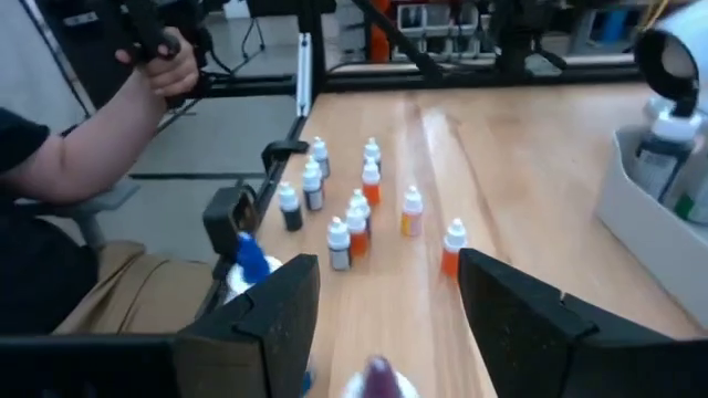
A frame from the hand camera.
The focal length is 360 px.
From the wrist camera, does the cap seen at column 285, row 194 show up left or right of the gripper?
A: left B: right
A
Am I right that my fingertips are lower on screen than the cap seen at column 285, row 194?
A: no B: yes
B
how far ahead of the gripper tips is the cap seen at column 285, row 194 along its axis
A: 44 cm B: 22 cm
B
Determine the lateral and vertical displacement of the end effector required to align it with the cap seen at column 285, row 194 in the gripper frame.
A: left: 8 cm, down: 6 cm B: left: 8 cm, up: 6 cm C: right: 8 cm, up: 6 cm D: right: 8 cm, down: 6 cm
A
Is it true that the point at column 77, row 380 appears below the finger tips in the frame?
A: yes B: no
A
